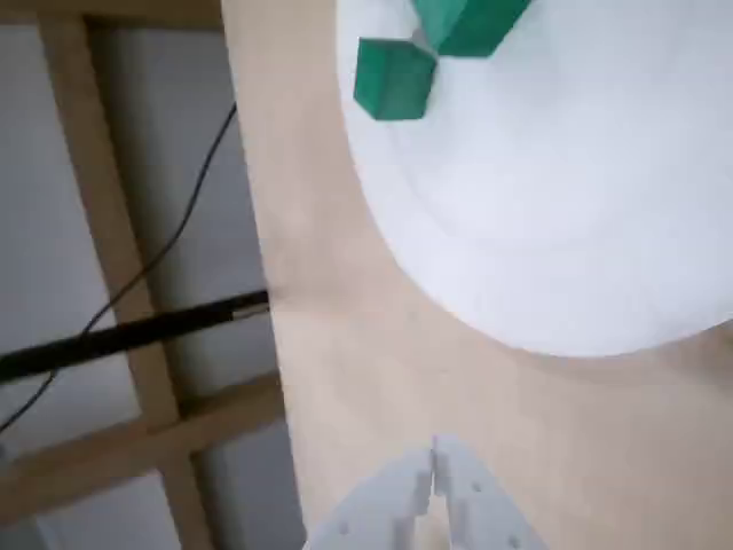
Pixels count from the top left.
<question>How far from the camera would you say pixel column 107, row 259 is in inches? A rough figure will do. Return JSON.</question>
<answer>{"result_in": 13}</answer>
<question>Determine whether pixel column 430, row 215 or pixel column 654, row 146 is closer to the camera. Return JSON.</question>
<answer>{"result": "pixel column 654, row 146"}</answer>
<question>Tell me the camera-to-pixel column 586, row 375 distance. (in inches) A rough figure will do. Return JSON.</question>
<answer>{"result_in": 4}</answer>
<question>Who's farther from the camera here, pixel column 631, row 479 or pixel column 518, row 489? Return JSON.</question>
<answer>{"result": "pixel column 518, row 489"}</answer>
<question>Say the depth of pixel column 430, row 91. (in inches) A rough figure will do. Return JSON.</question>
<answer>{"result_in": 4}</answer>
